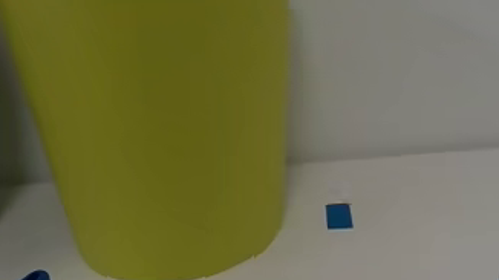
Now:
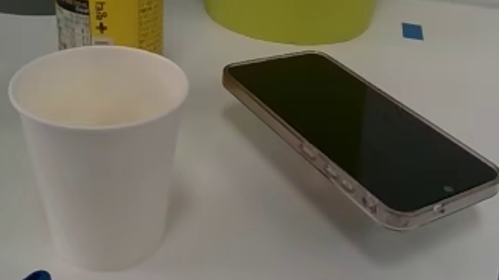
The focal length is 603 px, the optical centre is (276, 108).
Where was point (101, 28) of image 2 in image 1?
out of view
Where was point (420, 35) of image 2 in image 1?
[348, 221]
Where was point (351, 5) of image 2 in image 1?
[251, 213]
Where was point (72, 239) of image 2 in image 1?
out of view
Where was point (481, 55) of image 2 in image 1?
[427, 234]
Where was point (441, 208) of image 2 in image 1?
out of view
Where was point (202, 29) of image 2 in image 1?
out of view
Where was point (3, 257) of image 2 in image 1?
out of view
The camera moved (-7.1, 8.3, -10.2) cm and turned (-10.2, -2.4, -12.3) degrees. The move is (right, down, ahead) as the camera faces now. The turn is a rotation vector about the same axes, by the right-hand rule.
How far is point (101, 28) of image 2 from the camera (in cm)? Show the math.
Match in image 1: out of view, so can't triangulate
Depth ≈ 34.4 cm
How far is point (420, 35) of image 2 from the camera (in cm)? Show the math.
Match in image 1: (348, 221)
Lens distortion: small
Corrected for the turn = (348, 221) rotated by (10.2, 2.4, 12.3) degrees = (358, 129)
Disparity in y = 129 − 35 = 94 px
Pixels from centre = 129 − 108 = 21 px
Depth = (focal length × move down − pixels from centre × move ahead) / disparity = (603 × 8.3 − 21 × (-10.2)) / 94 = (5004.9 − (-214.2)) / 94 = 5219.1 / 94 = 55.5 cm
